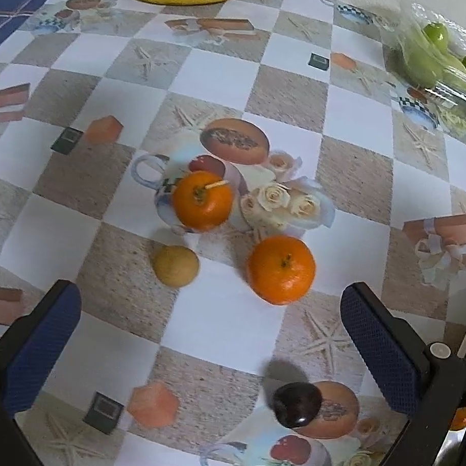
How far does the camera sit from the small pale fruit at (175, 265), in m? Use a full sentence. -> From the viewpoint of this photo, the small pale fruit at (175, 265) is 0.173 meters away.
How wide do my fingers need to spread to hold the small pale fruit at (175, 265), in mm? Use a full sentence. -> From the image, the width of the small pale fruit at (175, 265) is estimated at 27 millimeters.
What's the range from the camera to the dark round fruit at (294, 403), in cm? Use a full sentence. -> In this image, the depth of the dark round fruit at (294, 403) is roughly 13.8 centimeters.
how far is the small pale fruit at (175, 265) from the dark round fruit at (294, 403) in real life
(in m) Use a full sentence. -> The distance separating the dark round fruit at (294, 403) and the small pale fruit at (175, 265) is roughly 0.105 meters.
